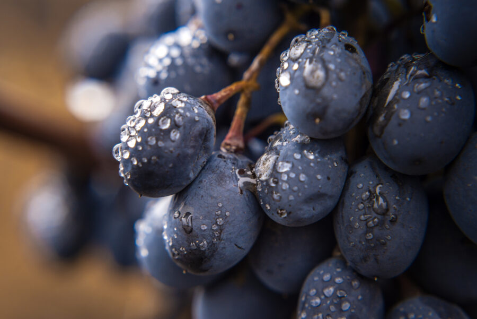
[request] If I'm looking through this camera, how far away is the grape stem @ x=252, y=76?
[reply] Approx. 0.078 m.
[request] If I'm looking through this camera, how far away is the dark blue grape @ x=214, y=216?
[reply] Approx. 0.070 m.
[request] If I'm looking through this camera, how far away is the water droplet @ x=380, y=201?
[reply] Approx. 0.069 m.
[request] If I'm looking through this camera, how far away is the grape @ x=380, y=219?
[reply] Approx. 0.069 m.
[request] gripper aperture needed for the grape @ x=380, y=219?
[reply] Approx. 0.014 m.
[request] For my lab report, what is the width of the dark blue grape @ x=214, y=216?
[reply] Approx. 0.014 m.
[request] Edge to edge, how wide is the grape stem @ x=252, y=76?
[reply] Approx. 0.002 m.
